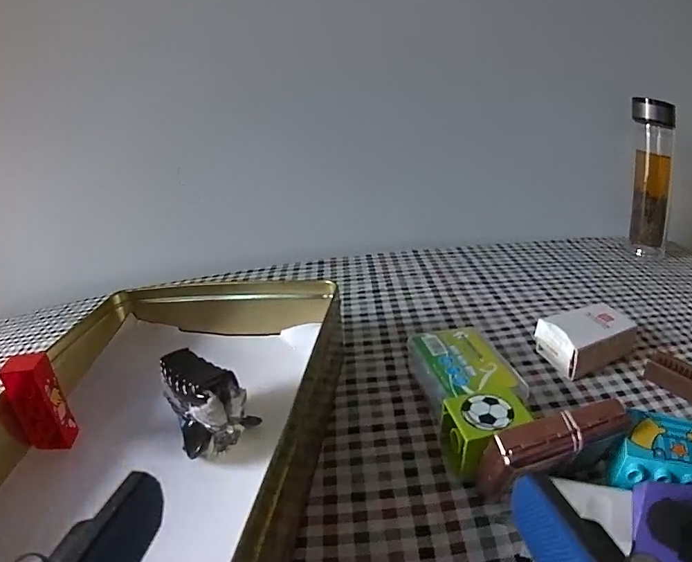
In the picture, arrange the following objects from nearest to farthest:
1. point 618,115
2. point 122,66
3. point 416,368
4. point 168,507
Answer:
point 168,507
point 416,368
point 122,66
point 618,115

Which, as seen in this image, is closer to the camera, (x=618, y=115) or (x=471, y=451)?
(x=471, y=451)

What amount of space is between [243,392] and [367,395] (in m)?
0.088

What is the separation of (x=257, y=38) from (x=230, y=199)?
7.58 inches

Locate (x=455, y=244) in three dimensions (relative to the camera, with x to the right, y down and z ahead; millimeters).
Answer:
(136, -48, 517)

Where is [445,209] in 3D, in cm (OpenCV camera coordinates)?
(11.9, -8.9, 50.0)

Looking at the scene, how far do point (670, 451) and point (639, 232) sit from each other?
0.429 m

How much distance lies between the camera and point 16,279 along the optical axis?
1.548 ft

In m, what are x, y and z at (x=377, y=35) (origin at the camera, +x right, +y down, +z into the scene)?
(0.036, -0.278, 0.419)

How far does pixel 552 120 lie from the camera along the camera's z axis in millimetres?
465

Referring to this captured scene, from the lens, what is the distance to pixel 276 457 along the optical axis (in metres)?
0.141

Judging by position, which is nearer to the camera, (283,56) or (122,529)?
(122,529)

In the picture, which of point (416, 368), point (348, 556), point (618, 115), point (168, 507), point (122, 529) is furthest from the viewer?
point (618, 115)

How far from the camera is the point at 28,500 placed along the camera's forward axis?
6.45 inches

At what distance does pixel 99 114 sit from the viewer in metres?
0.418

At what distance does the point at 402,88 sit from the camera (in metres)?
0.444

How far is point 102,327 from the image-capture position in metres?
0.295

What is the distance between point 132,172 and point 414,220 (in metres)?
0.342

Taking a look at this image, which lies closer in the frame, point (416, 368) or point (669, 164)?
point (416, 368)

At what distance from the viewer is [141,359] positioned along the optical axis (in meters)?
0.290

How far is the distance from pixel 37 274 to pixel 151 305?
0.308m

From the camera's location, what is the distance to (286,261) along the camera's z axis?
1.668 feet

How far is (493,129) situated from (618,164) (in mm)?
203
